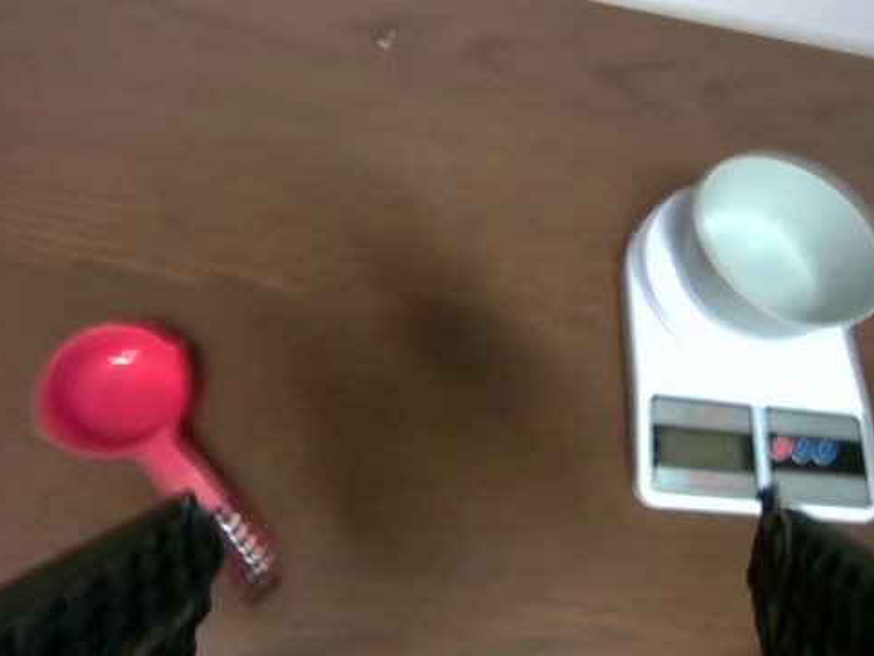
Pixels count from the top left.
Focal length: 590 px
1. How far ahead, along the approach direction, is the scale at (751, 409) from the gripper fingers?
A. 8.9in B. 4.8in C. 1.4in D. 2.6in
A.
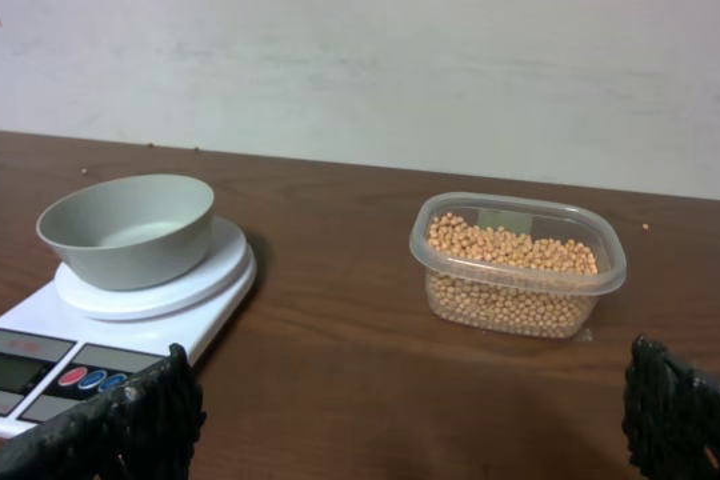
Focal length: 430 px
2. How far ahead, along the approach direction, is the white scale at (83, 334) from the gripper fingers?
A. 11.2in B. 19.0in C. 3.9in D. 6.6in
D.
